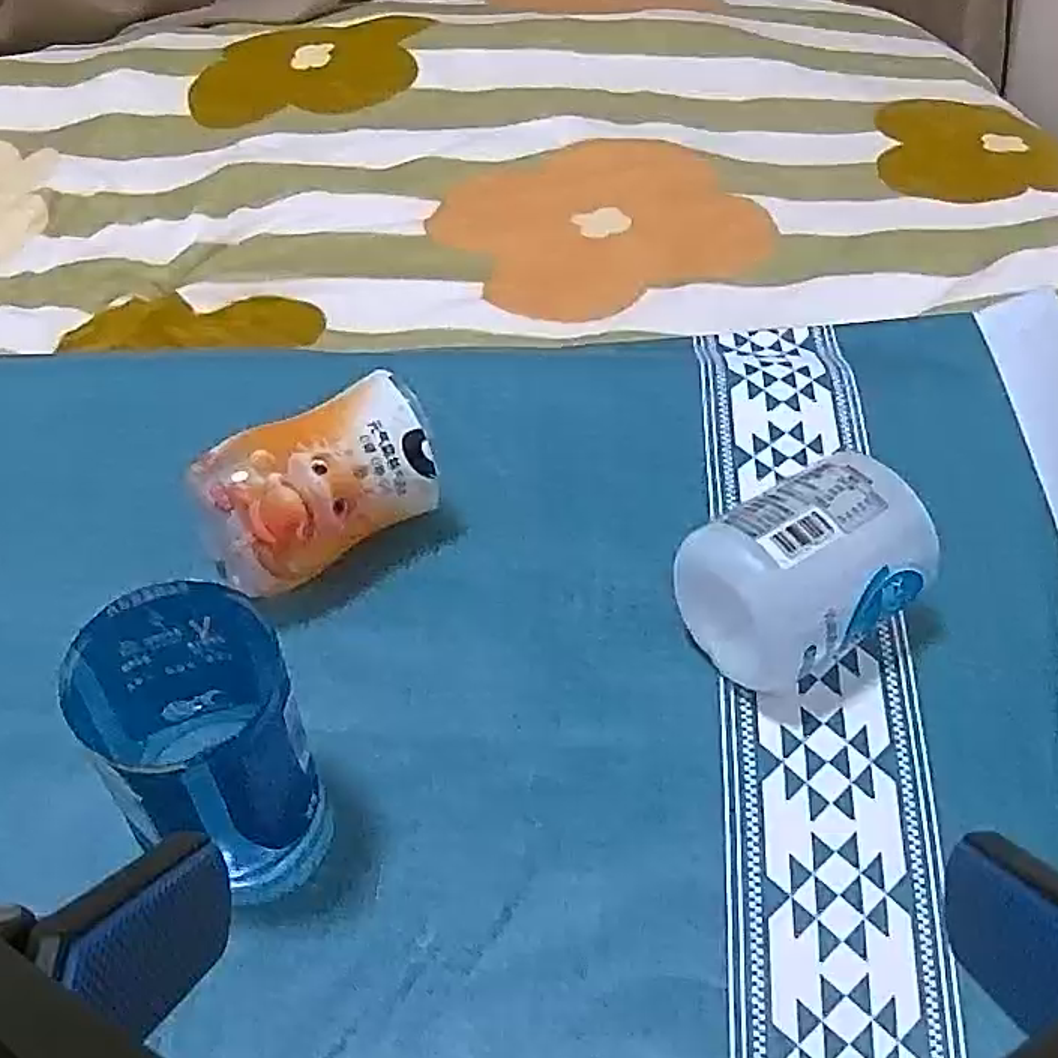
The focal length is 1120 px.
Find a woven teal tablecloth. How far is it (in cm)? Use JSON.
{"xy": [562, 707], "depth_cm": 38.5}
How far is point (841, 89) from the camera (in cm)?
109.0
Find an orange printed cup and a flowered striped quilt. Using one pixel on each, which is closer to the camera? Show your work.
Orange printed cup: pixel (317, 498), depth ~ 38.7 cm
Flowered striped quilt: pixel (562, 153), depth ~ 98.7 cm
Compare the depths: 38.7 < 98.7
Answer: orange printed cup
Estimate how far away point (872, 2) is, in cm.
138.6
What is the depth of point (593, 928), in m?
0.331
